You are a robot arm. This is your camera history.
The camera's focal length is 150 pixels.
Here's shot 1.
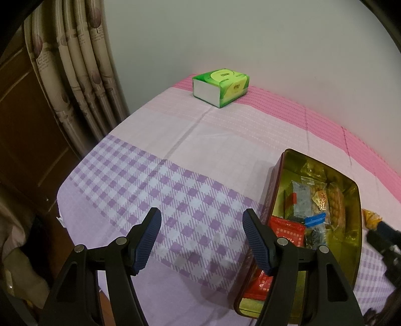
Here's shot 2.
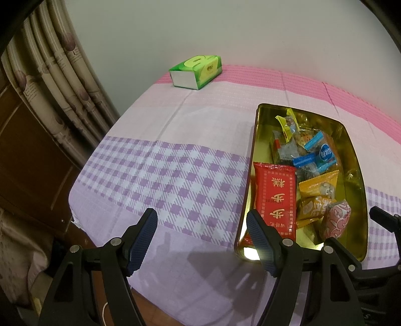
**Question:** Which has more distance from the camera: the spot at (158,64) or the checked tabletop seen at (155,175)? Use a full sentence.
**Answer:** From the camera's viewpoint, the farther of the checked tabletop seen at (155,175) and the spot at (158,64) is the spot at (158,64).

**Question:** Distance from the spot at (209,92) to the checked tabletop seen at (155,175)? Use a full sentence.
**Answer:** The distance of the checked tabletop seen at (155,175) from the spot at (209,92) is about 26.0 cm.

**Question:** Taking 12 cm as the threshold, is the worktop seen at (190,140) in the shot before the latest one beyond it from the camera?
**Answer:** yes

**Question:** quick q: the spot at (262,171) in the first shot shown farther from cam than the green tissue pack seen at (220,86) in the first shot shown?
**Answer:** no

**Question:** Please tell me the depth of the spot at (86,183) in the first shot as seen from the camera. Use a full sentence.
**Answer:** The spot at (86,183) in the first shot has a depth from the camera of 23.7 cm.

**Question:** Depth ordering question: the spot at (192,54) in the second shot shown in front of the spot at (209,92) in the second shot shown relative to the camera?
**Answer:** no

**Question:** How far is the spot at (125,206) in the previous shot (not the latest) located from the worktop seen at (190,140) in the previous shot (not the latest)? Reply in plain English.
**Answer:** Straight-line distance, the spot at (125,206) in the previous shot (not the latest) to the worktop seen at (190,140) in the previous shot (not the latest): 16.8 cm.

